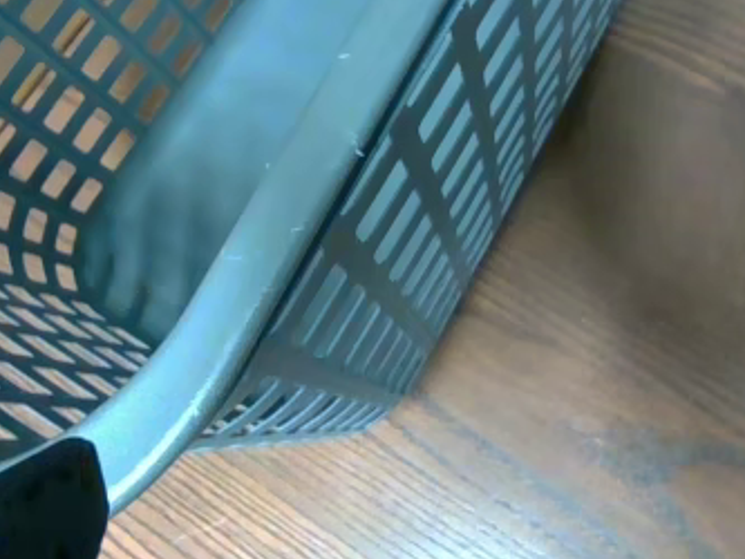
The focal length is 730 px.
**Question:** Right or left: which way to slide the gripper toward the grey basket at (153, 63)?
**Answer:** left

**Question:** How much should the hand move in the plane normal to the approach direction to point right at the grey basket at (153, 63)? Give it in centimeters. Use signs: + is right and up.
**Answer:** [-17.9, -3.4]

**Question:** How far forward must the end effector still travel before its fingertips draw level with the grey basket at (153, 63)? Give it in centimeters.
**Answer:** 37.0

